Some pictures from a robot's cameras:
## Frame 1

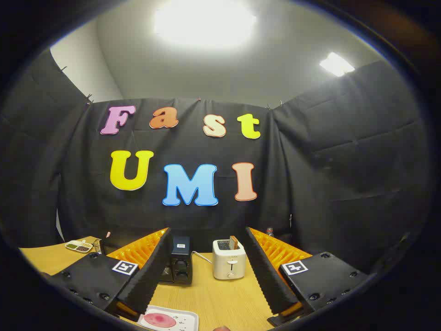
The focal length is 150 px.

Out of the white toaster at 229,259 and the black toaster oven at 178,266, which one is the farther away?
white toaster

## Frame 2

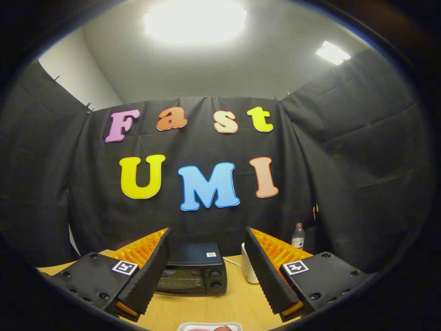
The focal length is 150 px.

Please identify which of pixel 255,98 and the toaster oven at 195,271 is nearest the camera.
toaster oven at 195,271

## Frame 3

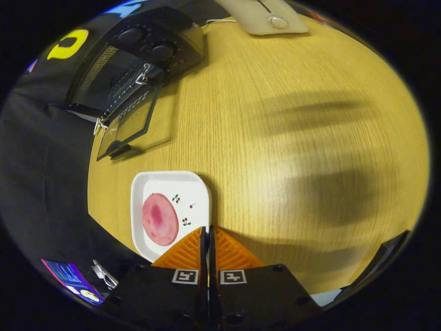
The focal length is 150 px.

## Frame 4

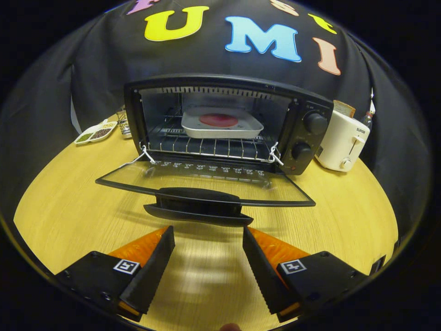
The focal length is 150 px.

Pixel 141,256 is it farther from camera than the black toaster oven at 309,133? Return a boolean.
false

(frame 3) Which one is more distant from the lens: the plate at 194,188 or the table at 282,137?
plate

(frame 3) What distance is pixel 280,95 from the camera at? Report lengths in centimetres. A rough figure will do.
14

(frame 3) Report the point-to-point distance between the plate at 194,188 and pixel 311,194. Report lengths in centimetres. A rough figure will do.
13

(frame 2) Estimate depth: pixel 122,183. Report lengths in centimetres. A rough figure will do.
79

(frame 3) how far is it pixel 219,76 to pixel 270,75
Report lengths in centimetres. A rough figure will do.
8

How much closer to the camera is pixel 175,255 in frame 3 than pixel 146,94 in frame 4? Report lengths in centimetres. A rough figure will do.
11

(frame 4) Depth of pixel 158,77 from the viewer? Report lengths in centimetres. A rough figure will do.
17

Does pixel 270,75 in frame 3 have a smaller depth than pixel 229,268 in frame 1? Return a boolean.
true

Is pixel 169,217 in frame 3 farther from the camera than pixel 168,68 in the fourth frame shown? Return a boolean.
false

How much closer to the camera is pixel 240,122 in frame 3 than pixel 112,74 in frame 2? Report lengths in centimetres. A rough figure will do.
111

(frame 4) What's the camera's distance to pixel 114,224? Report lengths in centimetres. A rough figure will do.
17

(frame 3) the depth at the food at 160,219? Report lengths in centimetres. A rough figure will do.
18

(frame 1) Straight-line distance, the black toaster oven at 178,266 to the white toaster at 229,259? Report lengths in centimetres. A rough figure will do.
19

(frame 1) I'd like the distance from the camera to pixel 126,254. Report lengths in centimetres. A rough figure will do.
7

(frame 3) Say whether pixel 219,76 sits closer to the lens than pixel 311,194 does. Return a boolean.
false

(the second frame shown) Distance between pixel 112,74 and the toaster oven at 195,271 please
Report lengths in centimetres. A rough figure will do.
260

